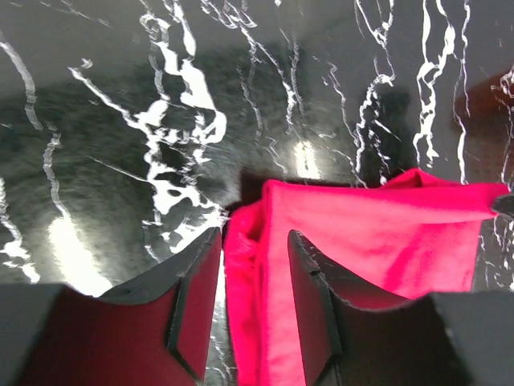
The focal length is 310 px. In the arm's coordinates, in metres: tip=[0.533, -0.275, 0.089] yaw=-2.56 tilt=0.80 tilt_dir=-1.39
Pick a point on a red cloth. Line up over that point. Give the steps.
Red cloth: at (405, 235)
Spot straight below the gripper: (216, 210)
Error right in the picture ≈ 0.149 m
Error up in the picture ≈ -0.024 m
Picture right, in the arm's axes = (cos(yaw), sin(yaw)) = (cos(-2.56), sin(-2.56)) = (-0.836, -0.549)
Picture up, in the arm's axes = (-sin(yaw), cos(yaw)) = (0.549, -0.836)
Move = error right × picture right + error up × picture up = 0.149 × (-0.836, -0.549) + (-0.024) × (0.549, -0.836) = (-0.138, -0.062) m
Target = tip + move = (0.533, -0.275) + (-0.138, -0.062) = (0.395, -0.337) m
Length of the move = √((-0.138)² + (-0.062)²) = 0.151 m
Lined up already (within 0.02 m)? 0.151 ≥ 0.02, so no
